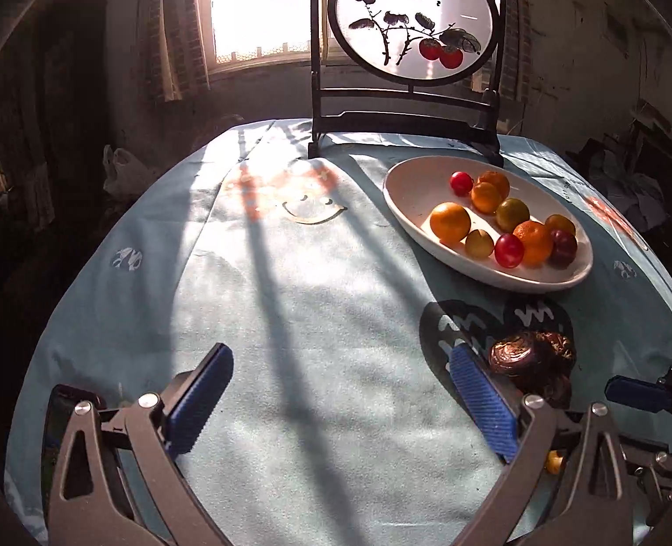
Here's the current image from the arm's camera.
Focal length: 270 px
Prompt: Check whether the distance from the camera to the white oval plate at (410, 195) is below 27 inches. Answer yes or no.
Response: yes

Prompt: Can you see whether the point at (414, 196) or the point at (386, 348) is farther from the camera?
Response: The point at (414, 196), I'd say.

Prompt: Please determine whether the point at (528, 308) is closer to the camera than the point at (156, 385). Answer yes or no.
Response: no

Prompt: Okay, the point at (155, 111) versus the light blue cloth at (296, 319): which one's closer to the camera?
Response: Looks like the light blue cloth at (296, 319).

